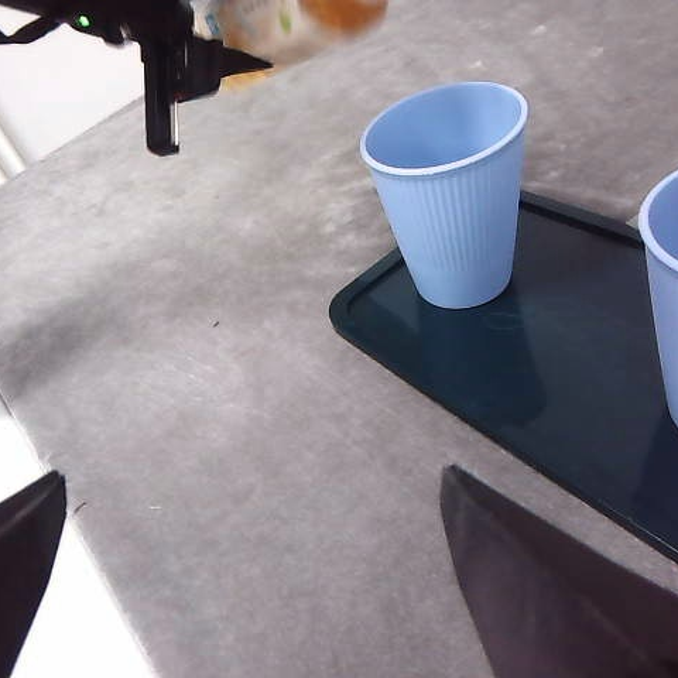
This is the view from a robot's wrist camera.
gripper-frame offset to the blue cup at (444, 151)	4 inches to the right, then 2 inches up, then 11 inches forward.
distance, fingertips to the tray at (547, 367)	10 inches.
